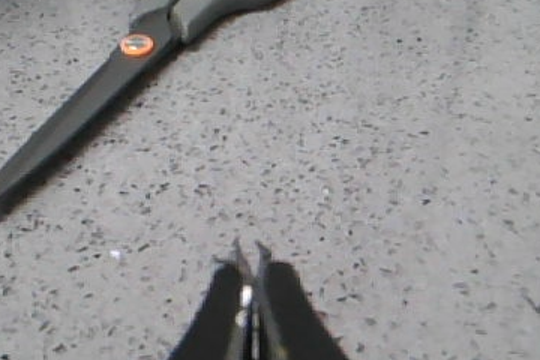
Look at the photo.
Q1. The gripper needs to line up with the scissors near [159, 36]; what side-to-side move does that take?
A1. Left: 3.2 cm

Q2. How far forward must the end effector still travel before its fingertips draw level with the scissors near [159, 36]?
A2. Roughly 14.3 cm

Q3. To aim straight at the scissors near [159, 36], how far up or down in the gripper frame should the gripper travel?
A3. Up: 0.9 cm

